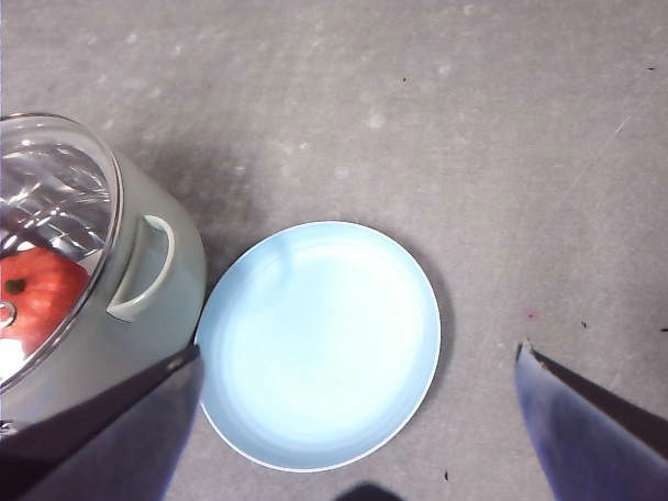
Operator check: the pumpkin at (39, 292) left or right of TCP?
left

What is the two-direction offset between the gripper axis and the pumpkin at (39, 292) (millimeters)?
232 to the left / 78 down

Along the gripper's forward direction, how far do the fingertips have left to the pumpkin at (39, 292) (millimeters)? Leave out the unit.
213

